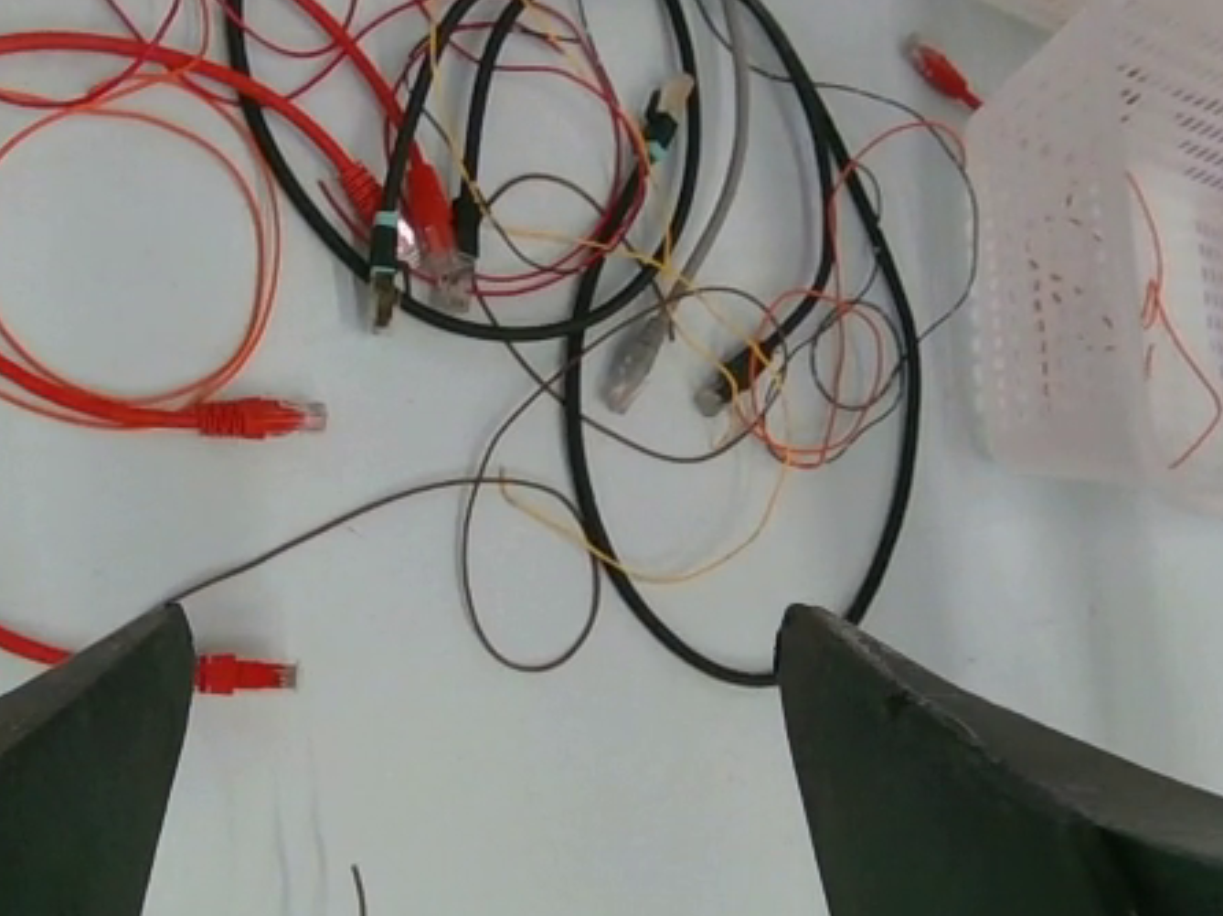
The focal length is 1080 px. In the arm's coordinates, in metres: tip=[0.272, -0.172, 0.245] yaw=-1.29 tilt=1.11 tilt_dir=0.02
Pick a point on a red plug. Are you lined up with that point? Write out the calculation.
Red plug: pixel (220, 676)
Spot straight below the gripper: (157, 664)
Error right in the image ≈ 0.018 m
Error up in the image ≈ -0.004 m
Image right, in the arm's axes = (cos(yaw), sin(yaw)) = (cos(-1.29), sin(-1.29)) = (0.277, -0.961)
Image up, in the arm's axes = (-sin(yaw), cos(yaw)) = (0.961, 0.277)
Move = error right * image right + error up * image up = 0.018 * (0.277, -0.961) + (-0.004) * (0.961, 0.277) = (0.001, -0.018) m
New position = tip + move = (0.272, -0.172) + (0.001, -0.018) = (0.273, -0.190) m
Distance to move = sqrt(0.001^2 + (-0.018)^2) = 0.018 m
Lined up (within 0.02 m)? 0.018 < 0.02, so yes
